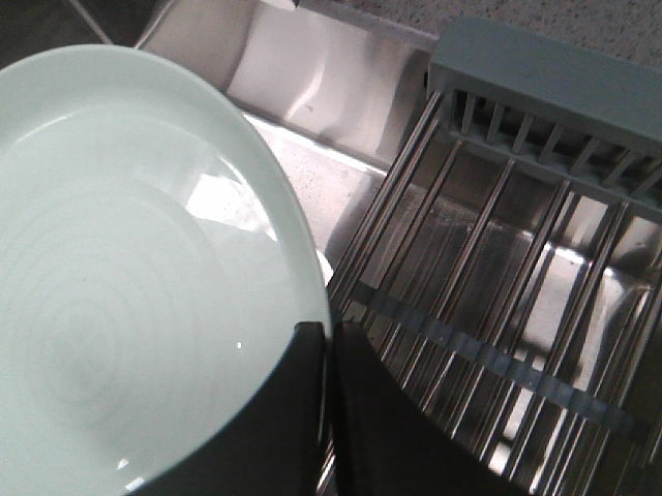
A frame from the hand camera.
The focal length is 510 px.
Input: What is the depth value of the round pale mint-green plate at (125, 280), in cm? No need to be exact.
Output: Roughly 16 centimetres from the viewpoint.
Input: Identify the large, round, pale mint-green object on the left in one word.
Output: plate
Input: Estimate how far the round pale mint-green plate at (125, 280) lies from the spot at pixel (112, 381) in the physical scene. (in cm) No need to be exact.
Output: That's roughly 3 centimetres.
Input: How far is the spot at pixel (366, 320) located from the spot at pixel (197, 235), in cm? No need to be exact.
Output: Somewhere around 18 centimetres.
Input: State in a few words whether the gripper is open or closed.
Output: closed, gripping a rim
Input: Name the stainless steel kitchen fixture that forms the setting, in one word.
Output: sink
